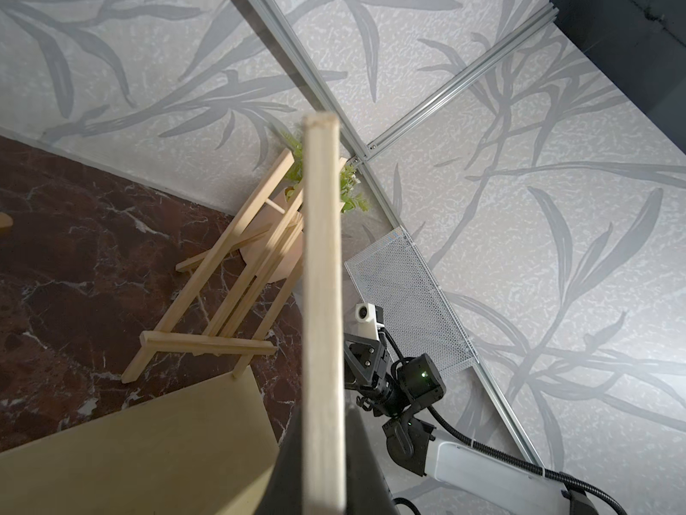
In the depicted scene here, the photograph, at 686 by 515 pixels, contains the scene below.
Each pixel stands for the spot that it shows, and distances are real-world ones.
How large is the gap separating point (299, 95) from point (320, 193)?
645 mm

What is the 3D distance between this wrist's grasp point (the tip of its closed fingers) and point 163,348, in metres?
0.333

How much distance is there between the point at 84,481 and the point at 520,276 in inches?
33.67

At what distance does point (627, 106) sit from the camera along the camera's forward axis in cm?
69.6

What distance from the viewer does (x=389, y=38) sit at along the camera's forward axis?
61.3 centimetres

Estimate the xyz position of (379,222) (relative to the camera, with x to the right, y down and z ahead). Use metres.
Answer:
(0.106, -0.100, 0.879)

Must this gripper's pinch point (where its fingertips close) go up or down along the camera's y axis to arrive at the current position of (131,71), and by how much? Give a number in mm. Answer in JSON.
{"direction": "up", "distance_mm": 319}

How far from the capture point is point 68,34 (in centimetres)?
35.5

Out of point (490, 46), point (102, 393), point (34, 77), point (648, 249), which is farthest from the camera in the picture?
point (490, 46)

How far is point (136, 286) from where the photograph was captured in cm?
43.9

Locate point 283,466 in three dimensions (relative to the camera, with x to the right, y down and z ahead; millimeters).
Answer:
(-14, 46, 68)

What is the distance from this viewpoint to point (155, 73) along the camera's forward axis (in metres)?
0.445

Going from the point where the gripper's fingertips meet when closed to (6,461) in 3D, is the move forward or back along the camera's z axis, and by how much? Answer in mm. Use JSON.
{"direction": "forward", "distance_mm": 148}

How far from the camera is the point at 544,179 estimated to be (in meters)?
0.743

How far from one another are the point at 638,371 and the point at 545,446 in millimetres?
245

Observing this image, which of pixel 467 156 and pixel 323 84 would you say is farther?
pixel 467 156

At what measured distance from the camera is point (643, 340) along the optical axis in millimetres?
648

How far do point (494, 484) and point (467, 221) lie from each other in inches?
21.81

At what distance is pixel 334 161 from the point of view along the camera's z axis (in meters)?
0.066

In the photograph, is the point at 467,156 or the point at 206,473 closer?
the point at 206,473

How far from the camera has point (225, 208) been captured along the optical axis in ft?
2.597

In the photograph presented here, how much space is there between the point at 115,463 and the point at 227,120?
555mm

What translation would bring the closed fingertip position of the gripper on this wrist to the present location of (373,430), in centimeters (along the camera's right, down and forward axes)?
(8.8, 40.5, 72.7)

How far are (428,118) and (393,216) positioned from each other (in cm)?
29.1

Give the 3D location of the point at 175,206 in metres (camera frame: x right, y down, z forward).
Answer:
(-0.365, -0.104, 0.604)

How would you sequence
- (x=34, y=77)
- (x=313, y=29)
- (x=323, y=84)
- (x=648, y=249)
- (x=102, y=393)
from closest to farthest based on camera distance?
1. (x=102, y=393)
2. (x=34, y=77)
3. (x=313, y=29)
4. (x=323, y=84)
5. (x=648, y=249)
